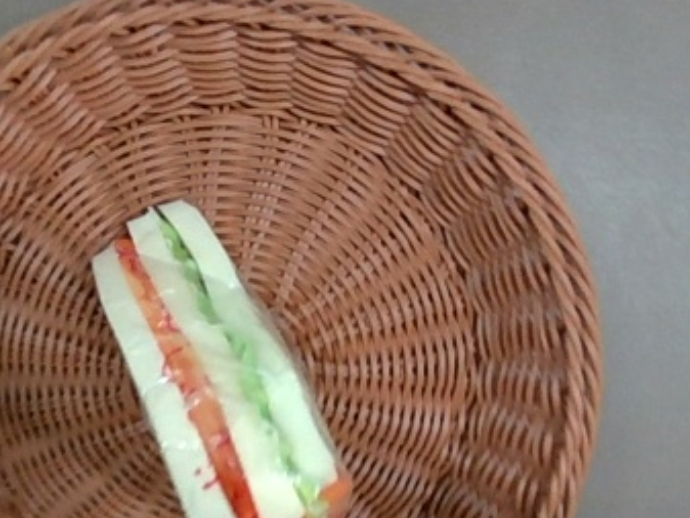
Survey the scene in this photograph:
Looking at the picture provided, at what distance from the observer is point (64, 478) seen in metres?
0.323

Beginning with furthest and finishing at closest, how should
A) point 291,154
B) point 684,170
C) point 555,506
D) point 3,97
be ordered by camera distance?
point 684,170 > point 291,154 > point 555,506 > point 3,97

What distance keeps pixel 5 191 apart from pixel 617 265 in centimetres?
26.2

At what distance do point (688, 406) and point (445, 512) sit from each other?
123 mm

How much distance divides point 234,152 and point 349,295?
0.250 ft

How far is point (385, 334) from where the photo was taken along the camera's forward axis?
33.8cm

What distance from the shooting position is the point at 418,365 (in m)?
0.340

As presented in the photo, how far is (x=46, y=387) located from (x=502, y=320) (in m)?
0.193

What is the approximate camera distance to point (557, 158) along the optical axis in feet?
1.168

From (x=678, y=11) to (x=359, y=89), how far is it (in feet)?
0.481

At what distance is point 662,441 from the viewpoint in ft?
1.214

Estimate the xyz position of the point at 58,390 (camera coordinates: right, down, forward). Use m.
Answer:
(-0.122, 0.056, 0.323)

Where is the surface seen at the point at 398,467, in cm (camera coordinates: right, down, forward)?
(2.3, 9.1, 34.2)

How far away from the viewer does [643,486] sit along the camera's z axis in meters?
0.370

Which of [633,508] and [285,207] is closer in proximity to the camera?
[285,207]

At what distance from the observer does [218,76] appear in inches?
12.39

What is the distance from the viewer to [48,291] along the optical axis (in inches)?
12.72

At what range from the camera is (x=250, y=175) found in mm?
331

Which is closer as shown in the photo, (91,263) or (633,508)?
(91,263)

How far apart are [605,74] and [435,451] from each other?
0.175 m

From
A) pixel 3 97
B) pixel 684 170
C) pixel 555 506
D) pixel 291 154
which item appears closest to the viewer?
pixel 3 97

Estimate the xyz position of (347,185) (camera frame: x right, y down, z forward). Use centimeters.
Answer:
(0.0, -3.0, 33.6)

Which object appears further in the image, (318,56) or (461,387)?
(461,387)
